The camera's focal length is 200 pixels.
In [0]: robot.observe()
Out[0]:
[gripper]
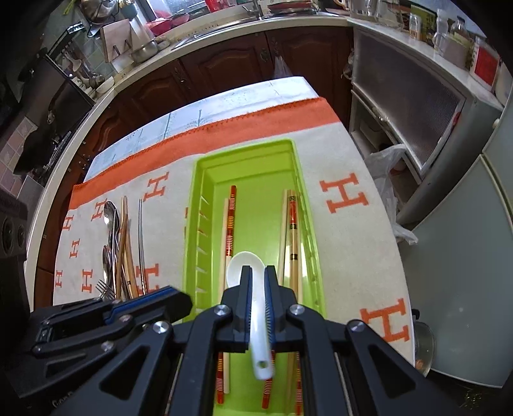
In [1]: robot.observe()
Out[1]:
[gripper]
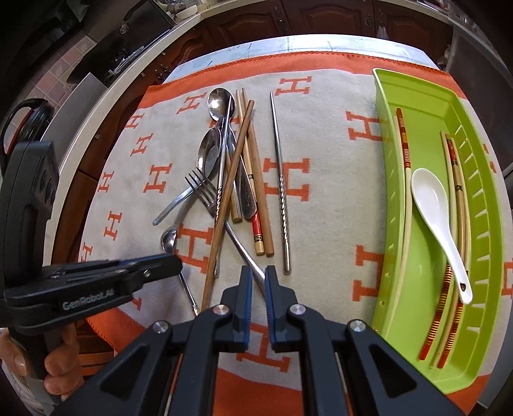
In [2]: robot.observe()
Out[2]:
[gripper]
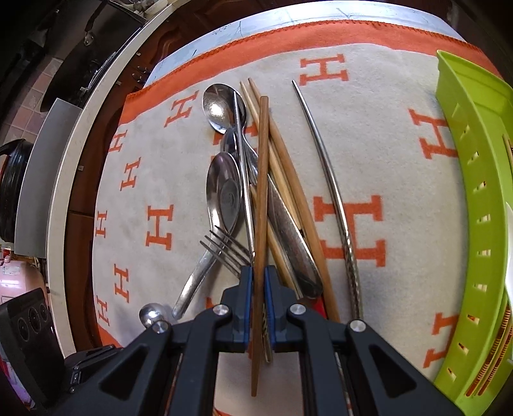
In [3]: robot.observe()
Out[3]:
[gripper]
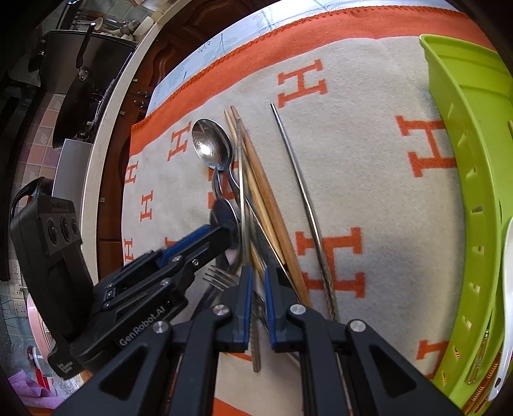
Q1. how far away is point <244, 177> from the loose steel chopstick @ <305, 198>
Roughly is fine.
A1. 2 inches

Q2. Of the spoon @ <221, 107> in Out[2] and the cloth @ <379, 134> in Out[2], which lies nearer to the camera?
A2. the cloth

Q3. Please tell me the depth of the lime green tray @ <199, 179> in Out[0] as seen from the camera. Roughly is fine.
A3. 8 inches

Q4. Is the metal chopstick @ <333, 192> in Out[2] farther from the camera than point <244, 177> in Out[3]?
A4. no

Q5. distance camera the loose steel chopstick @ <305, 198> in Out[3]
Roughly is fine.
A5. 5 inches

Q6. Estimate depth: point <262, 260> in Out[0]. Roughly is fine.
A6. 8 inches

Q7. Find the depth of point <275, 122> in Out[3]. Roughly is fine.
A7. 6 inches

